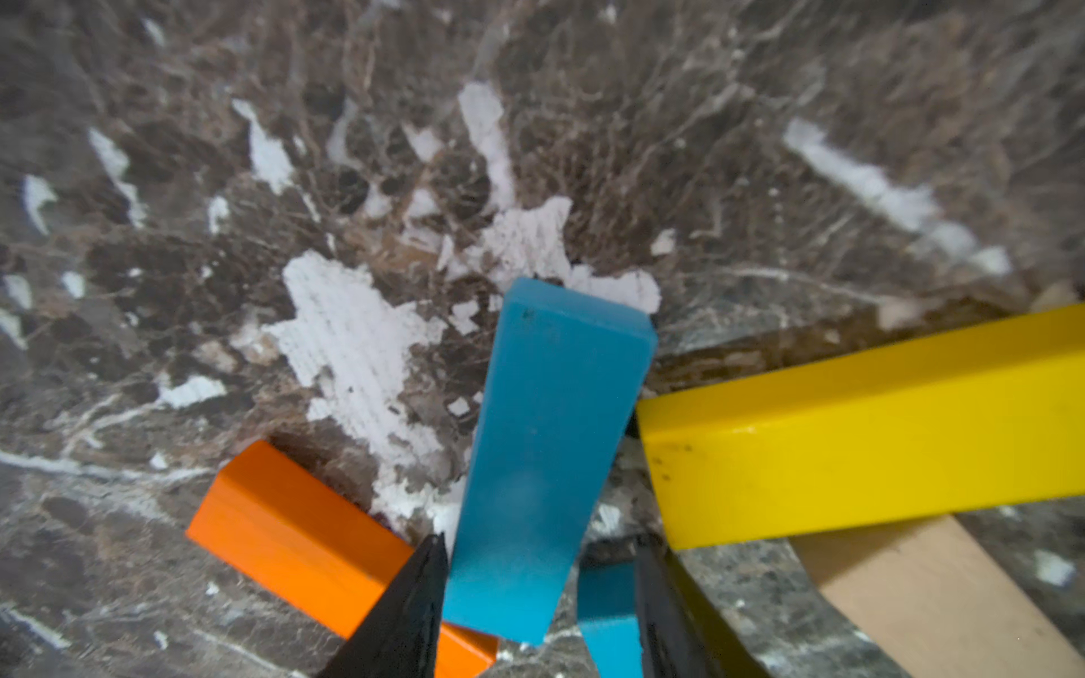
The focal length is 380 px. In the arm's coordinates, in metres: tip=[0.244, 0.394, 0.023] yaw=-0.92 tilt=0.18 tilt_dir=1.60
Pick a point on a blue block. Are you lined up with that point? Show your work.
Blue block: at (608, 625)
Where the gripper would land: (541, 556)
Gap right in the image ≈ 0.018 m
Gap up in the image ≈ -0.018 m
Image right, in the arm's axes = (cos(yaw), sin(yaw)) = (cos(-0.92), sin(-0.92)) = (0.606, -0.796)
Image up, in the arm's axes = (-sin(yaw), cos(yaw)) = (0.796, 0.606)
Move = gap right × image right + gap up × image up = 0.018 × (0.606, -0.796) + (-0.018) × (0.796, 0.606) = (-0.003, -0.025) m
Target = tip + move = (0.244, 0.394) + (-0.003, -0.025) = (0.241, 0.369) m
Distance to move = √((-0.003)² + (-0.025)²) = 0.025 m
Lined up (within 0.02 m)? 0.025 ≥ 0.02, so no
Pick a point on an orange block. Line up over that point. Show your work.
Orange block: at (273, 521)
Where the gripper would land: (541, 556)
Gap right in the image ≈ -0.068 m
Gap up in the image ≈ 0.006 m
Image right, in the arm's axes = (cos(yaw), sin(yaw)) = (cos(-0.92), sin(-0.92)) = (0.606, -0.796)
Image up, in the arm's axes = (-sin(yaw), cos(yaw)) = (0.796, 0.606)
Move = gap right × image right + gap up × image up = -0.068 × (0.606, -0.796) + 0.006 × (0.796, 0.606) = (-0.036, 0.058) m
Target = tip + move = (0.244, 0.394) + (-0.036, 0.058) = (0.208, 0.452) m
Distance to move = √((-0.036)² + 0.058²) = 0.068 m
Lined up already (within 0.02 m)? 0.068 ≥ 0.02, so no
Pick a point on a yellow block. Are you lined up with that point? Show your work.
Yellow block: at (936, 425)
Where the gripper would land: (541, 556)
Gap right in the image ≈ 0.071 m
Gap up in the image ≈ 0.044 m
Image right, in the arm's axes = (cos(yaw), sin(yaw)) = (cos(-0.92), sin(-0.92)) = (0.606, -0.796)
Image up, in the arm's axes = (-sin(yaw), cos(yaw)) = (0.796, 0.606)
Move = gap right × image right + gap up × image up = 0.071 × (0.606, -0.796) + 0.044 × (0.796, 0.606) = (0.078, -0.030) m
Target = tip + move = (0.244, 0.394) + (0.078, -0.030) = (0.322, 0.364) m
Distance to move = √(0.078² + (-0.030)²) = 0.084 m
Lined up (within 0.02 m)? 0.084 ≥ 0.02, so no
